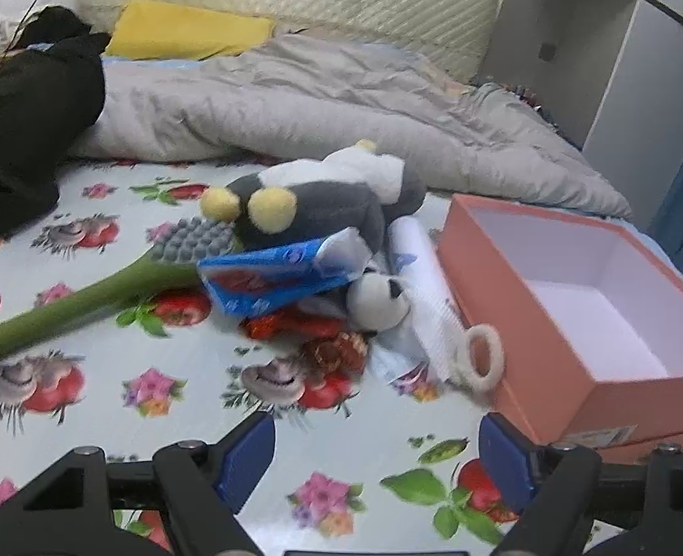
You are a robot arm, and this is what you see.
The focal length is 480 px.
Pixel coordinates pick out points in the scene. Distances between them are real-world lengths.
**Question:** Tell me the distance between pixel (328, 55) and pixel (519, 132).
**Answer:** 56.8 cm

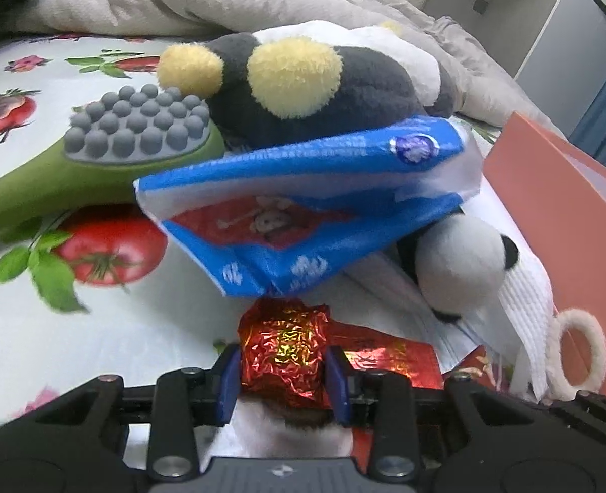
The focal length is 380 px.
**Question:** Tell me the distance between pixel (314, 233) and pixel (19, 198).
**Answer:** 16.1 cm

